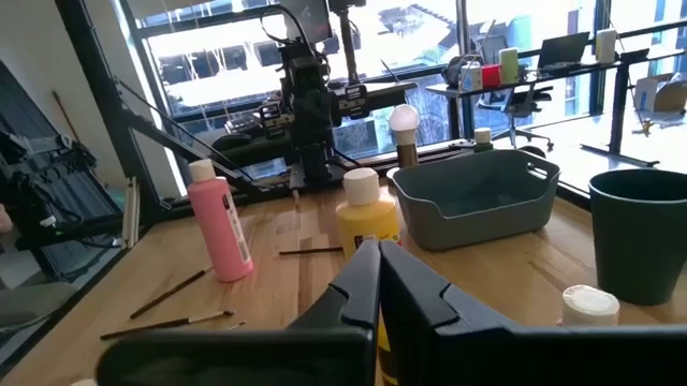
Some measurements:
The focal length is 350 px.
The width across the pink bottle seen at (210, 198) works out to 4.7 cm.
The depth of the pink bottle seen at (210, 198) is 43.0 cm.
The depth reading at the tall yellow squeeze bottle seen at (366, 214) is 26.8 cm.
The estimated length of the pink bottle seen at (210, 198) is 16.3 cm.
